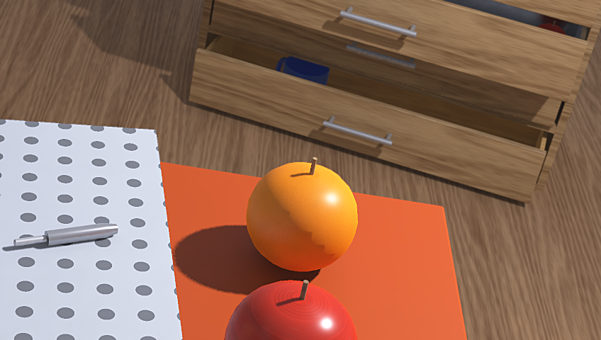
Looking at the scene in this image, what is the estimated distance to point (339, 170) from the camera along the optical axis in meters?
2.145

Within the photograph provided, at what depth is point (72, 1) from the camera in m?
2.534

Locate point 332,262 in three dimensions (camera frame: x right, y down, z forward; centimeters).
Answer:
(1.8, 5.2, 65.4)

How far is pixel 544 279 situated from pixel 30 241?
4.776ft

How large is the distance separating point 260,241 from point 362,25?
1.359 meters

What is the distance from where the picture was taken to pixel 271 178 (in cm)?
64.4

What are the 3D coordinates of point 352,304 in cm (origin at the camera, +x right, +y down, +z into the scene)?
(2.9, 7.5, 64.7)

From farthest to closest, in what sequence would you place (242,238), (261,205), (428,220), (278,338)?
(428,220) → (242,238) → (261,205) → (278,338)

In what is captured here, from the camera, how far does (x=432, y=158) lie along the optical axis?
7.031 ft

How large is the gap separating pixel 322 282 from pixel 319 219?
0.155 ft

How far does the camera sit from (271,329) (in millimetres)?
534

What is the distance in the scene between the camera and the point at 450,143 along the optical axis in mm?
2119

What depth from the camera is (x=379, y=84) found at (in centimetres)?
235.8

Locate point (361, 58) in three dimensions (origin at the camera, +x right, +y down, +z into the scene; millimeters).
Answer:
(114, -207, 2164)

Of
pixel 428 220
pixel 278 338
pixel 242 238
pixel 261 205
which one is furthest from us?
pixel 428 220

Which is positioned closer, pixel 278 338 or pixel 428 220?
pixel 278 338

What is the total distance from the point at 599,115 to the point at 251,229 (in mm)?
2016

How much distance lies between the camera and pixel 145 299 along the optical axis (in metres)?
0.616

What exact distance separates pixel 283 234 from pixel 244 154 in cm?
150.3

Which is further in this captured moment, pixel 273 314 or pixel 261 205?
pixel 261 205

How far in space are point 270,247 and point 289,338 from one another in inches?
4.46

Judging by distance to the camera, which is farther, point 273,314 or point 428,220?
point 428,220

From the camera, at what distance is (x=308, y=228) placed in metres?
0.628
